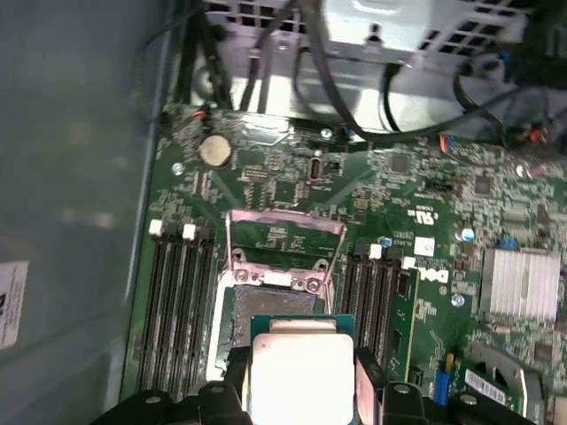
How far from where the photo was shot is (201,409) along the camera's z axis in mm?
94

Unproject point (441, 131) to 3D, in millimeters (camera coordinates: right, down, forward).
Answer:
(105, -56, 229)

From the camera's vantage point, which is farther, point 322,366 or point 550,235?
point 550,235

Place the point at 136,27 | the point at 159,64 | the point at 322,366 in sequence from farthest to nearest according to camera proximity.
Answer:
the point at 159,64, the point at 136,27, the point at 322,366

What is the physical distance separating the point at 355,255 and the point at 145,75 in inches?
6.60

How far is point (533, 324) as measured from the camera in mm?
233

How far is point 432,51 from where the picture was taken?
0.809ft

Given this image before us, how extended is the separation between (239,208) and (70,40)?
13.3 cm

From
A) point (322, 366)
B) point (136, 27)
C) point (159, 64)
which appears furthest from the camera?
point (159, 64)

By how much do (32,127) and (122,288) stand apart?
0.12m

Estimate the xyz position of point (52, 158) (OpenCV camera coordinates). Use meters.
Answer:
(-0.087, -0.022, 0.133)

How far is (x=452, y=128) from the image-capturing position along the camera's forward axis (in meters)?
0.25

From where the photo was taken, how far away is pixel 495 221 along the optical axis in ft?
0.77

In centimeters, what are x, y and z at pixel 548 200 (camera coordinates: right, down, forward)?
(18.2, -1.1, 23.7)

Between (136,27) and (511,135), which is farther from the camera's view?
(511,135)

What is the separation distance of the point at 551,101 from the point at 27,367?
33.4 centimetres

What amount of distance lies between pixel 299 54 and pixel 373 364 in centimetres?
21.2

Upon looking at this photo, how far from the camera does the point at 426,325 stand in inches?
9.12

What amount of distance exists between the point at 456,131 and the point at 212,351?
22.7 centimetres

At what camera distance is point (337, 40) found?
157 millimetres

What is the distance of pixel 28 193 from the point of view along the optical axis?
12.2cm

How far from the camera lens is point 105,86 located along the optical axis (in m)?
0.16

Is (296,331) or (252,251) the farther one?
(252,251)
